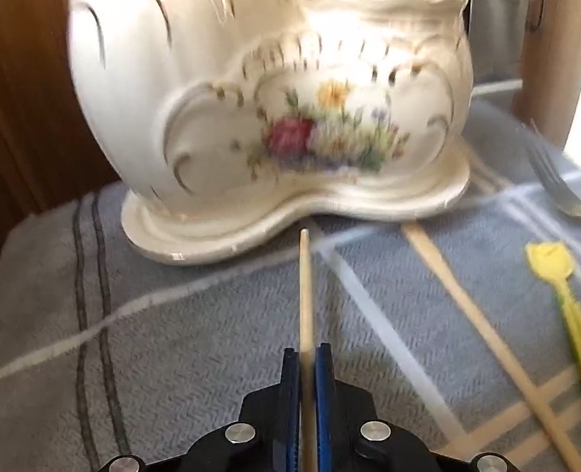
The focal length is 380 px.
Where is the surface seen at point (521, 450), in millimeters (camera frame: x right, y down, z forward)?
(83, 76, 99)

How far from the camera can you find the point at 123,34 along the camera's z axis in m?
0.10

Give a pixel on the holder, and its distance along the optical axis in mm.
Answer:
[260, 109], 127 mm

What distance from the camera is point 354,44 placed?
4.72 inches

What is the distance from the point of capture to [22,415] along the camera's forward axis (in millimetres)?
124

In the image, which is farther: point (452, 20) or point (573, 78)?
point (573, 78)

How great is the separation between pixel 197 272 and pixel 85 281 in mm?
66

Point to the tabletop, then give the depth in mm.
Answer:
(78, 328), 160 mm

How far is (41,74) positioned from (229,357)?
1.250 feet

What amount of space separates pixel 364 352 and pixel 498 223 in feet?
0.36

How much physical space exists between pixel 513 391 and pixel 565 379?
0.03 m

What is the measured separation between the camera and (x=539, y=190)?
20.4cm

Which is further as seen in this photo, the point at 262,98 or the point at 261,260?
the point at 261,260

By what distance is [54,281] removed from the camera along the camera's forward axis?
0.18 meters

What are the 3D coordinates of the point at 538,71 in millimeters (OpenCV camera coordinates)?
(589, -415, 700)

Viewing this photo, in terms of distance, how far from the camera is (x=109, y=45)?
10.0 cm

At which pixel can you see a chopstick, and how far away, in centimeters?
(307,304), 14.7 centimeters

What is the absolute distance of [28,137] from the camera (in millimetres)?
349

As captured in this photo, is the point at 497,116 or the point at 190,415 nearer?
the point at 190,415

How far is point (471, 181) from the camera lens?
0.21 meters
